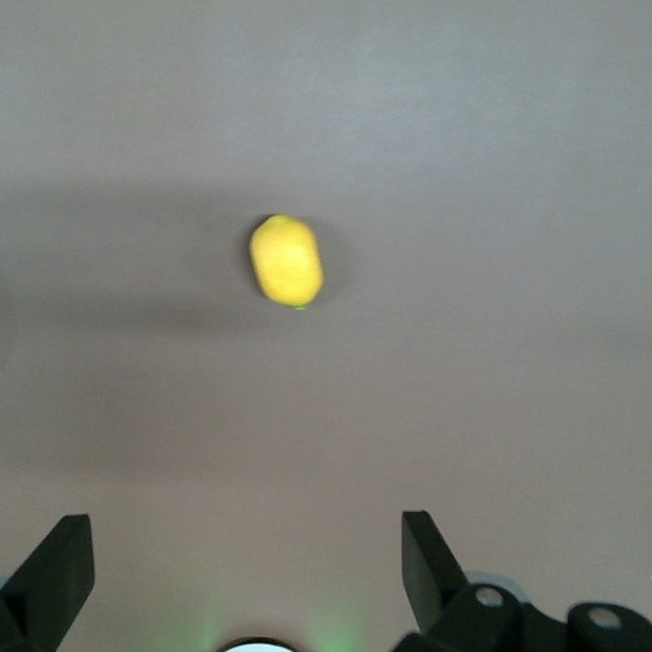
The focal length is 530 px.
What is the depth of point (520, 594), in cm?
64.7
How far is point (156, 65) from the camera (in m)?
0.46
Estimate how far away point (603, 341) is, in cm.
53.6
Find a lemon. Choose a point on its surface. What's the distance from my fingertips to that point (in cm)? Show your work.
Where the fingertips would meet: at (248, 519), depth ≈ 16.4 cm
Lemon: at (284, 250), depth ≈ 46.9 cm
Ahead = object depth − fingertip depth = 46.9 − 16.4 = 30.5 cm
Right of the fingertips ≈ 1.2 cm
Down from the fingertips ≈ -12.9 cm
Distance = √(ahead² + right² + down²) = √(30.5² + 1.2² + (-12.9)²) = 33.1 cm
